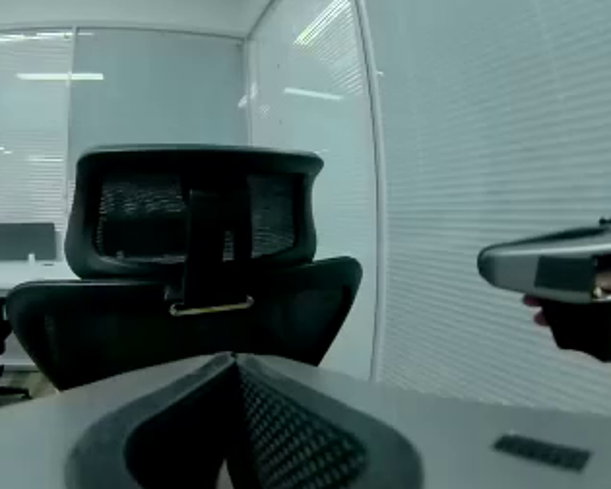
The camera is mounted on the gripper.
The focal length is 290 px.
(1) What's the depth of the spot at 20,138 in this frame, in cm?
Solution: Looks like 122.2 cm.
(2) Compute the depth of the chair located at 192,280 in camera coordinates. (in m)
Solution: Approximately 0.279 m.
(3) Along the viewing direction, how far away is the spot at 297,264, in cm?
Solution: It's about 39.6 cm away.
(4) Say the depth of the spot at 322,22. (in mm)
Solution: Depth: 1183 mm.
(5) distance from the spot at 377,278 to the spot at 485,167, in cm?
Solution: Best guess: 53.4 cm.
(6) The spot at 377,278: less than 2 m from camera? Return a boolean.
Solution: True
